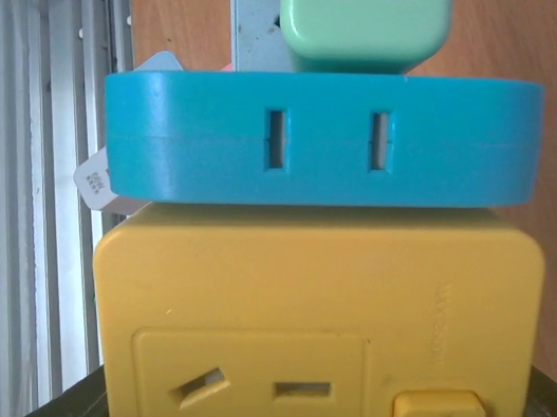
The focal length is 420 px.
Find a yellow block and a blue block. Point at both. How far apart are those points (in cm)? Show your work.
Yellow block: at (268, 330), depth ≈ 5.4 cm
Blue block: at (196, 139), depth ≈ 5.0 cm
Offset in the image plane ≈ 2.6 cm
Depth offset = 5.4 - 5.0 = 0.4 cm
Straight-line distance = sqrt(offset in the image plane^2 + depth offset^2) = sqrt(2.6^2 + 0.4^2) = 2.6 cm
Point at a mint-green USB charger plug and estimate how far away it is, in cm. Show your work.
Pixel: (363, 11)
Edge pixels: (281, 11), (450, 11)
Span in the image = 450 - 281 = 169 px
Physical span ≈ 2.5 cm
Distance = focal length * physical span / span in the image = 420 * 2.5 / 169 = 6.2 cm
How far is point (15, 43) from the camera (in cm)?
33.9
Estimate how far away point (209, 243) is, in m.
0.052
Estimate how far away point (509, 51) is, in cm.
27.1
